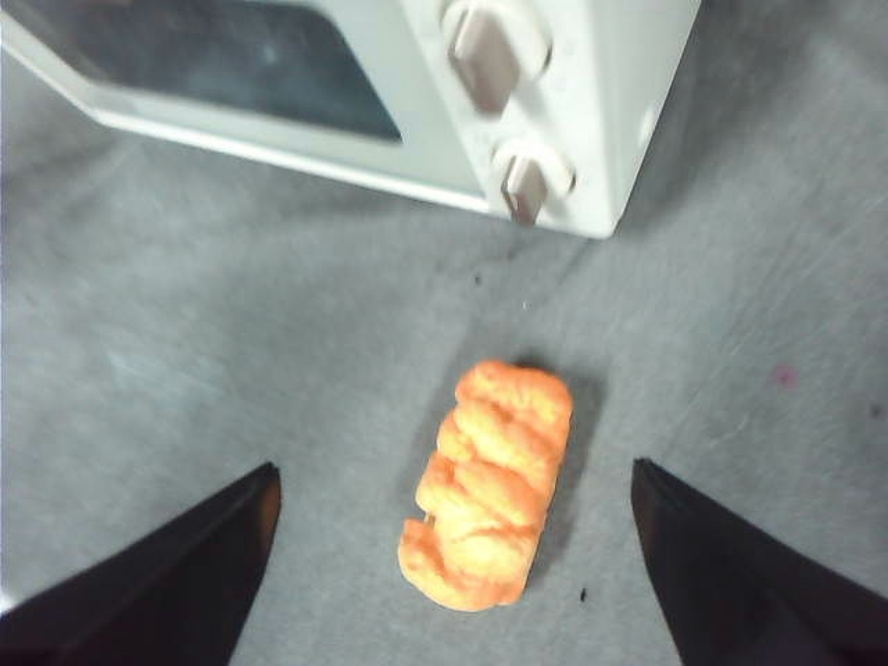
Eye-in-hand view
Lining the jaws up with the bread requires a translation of 12 mm to the right and 86 mm down.
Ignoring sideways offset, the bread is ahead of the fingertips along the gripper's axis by 118 mm.
